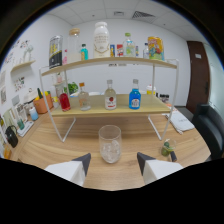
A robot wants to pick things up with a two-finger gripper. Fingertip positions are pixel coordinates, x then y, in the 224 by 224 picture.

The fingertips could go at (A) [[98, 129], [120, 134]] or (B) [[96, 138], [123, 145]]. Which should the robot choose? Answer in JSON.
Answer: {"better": "B", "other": "slips"}

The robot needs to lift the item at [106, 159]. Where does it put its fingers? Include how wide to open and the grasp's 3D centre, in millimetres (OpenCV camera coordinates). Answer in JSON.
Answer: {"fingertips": [[96, 140], [124, 138]], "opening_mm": 82, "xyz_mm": [-5, 79, 246]}

